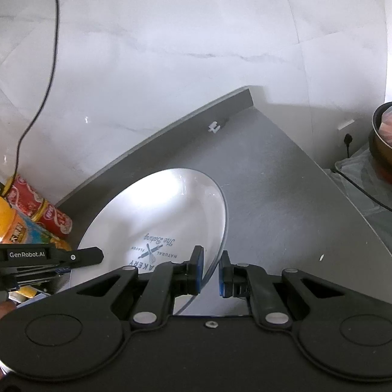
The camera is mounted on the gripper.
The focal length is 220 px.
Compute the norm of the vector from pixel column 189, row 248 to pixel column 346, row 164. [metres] The distance from pixel column 189, row 248 to pixel column 346, row 164 is 0.602 m.
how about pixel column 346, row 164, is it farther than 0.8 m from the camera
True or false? false
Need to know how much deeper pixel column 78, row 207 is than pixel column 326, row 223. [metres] Relative to the camera, pixel column 78, row 207 is deeper than pixel column 326, row 223 by 0.256 m.
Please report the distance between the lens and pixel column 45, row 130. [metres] The camera depth at pixel column 45, row 130 is 0.379 m.
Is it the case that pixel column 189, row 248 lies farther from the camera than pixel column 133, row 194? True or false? false
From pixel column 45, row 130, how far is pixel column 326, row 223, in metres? The actual distance between pixel column 45, row 130 and pixel column 326, row 223 is close to 0.534 m.
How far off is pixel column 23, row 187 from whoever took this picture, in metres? From the lens, pixel column 23, row 187 is about 0.399 m away.
